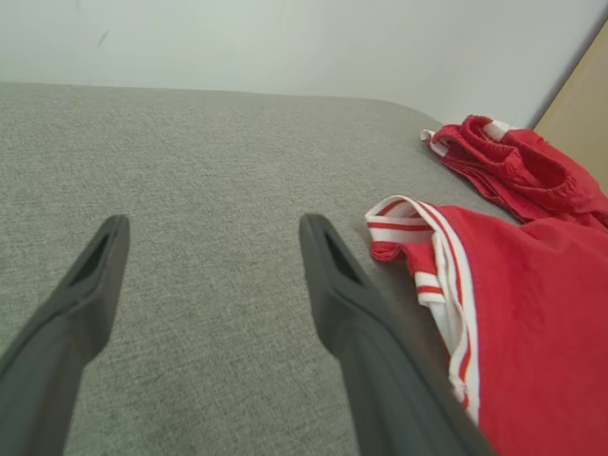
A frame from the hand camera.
- Am I right that point (271,138) is closer to the camera than the garment at (570,356), or not?
- No
- Is point (263,312) at a shallower depth than point (232,171)?
- Yes
- is point (266,177) nearer to camera compared to point (121,2)
- Yes
- Guess how far point (46,435) is from the lens.
- 59 mm
- What's the z-distance of point (29,367) from the camera?
- 59 mm
